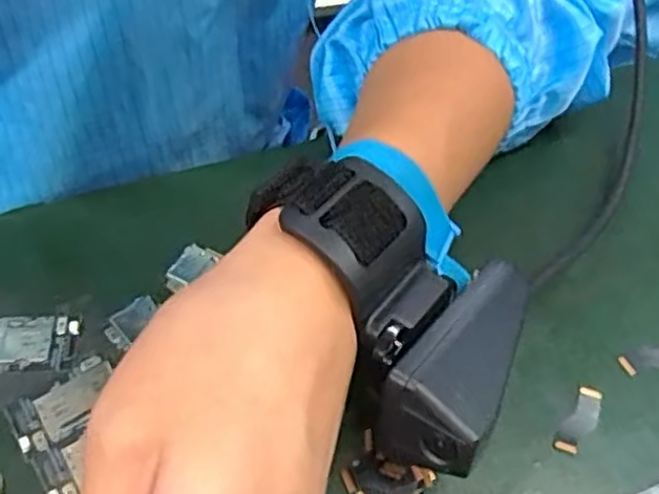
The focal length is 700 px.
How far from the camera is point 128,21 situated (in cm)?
25.5

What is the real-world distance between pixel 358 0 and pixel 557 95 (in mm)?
93

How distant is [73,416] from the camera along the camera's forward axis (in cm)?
25.8

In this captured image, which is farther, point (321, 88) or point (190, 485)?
point (321, 88)

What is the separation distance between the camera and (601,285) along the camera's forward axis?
0.283 metres

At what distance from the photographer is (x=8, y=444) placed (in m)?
0.253

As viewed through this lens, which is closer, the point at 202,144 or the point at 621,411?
the point at 621,411

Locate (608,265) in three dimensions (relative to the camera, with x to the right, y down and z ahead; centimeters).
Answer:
(11.5, 0.8, 28.7)

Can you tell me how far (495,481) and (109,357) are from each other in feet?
0.487

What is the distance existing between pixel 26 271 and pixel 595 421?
228 millimetres

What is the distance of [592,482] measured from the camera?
9.70 inches

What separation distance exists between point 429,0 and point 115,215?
0.159 meters

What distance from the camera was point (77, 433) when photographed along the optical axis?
256 millimetres

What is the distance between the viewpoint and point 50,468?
0.249 meters

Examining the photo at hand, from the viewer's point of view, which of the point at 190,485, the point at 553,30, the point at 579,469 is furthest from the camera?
the point at 553,30

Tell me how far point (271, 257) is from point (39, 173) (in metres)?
0.148

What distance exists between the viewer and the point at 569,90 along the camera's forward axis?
0.285 meters

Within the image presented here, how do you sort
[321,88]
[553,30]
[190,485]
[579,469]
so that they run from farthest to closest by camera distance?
[321,88] → [553,30] → [579,469] → [190,485]

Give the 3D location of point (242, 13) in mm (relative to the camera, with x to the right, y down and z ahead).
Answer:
(-36, -97, 289)

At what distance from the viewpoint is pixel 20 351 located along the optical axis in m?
0.270

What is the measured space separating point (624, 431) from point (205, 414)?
0.166 metres

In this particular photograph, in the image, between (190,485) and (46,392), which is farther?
(46,392)

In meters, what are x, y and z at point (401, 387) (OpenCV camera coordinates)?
(0.020, 0.038, 0.192)
